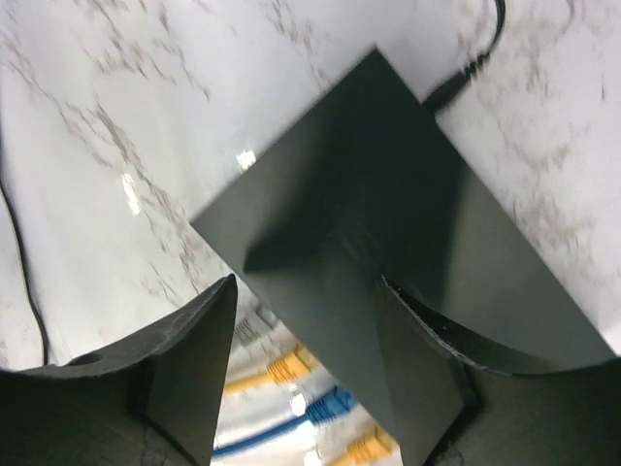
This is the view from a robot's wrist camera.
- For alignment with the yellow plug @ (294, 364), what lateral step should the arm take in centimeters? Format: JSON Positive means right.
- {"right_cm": -0.5}
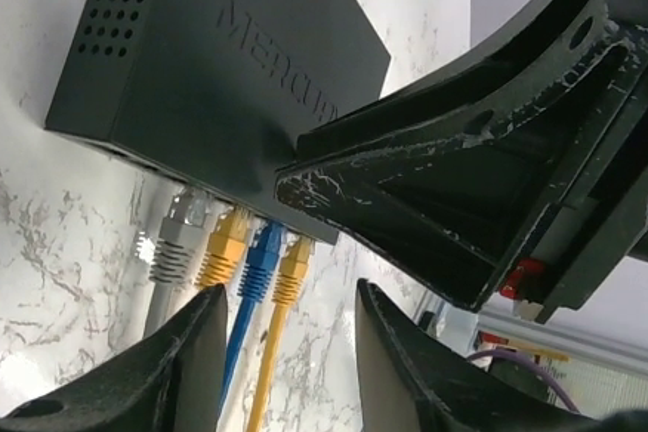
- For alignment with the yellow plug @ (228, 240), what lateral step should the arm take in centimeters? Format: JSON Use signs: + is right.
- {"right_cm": -2.3}
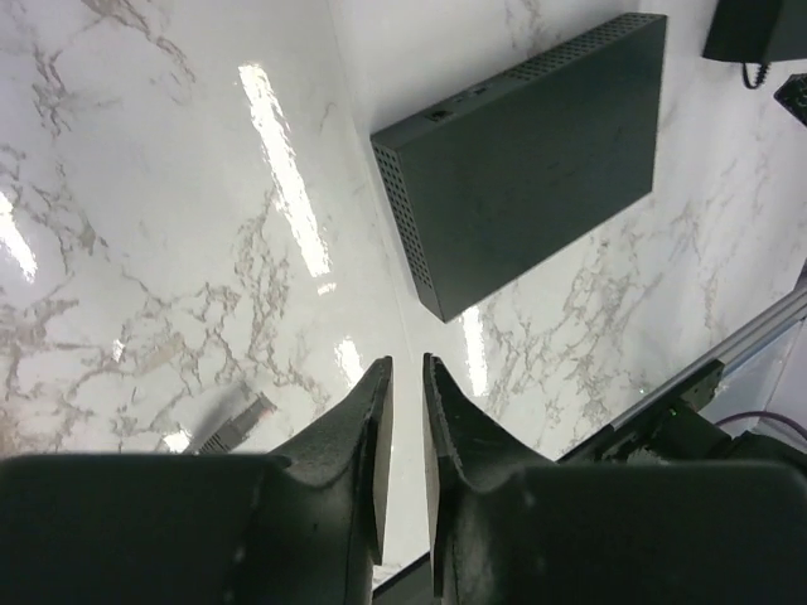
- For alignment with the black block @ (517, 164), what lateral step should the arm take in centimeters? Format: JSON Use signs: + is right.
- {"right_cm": 5.2}
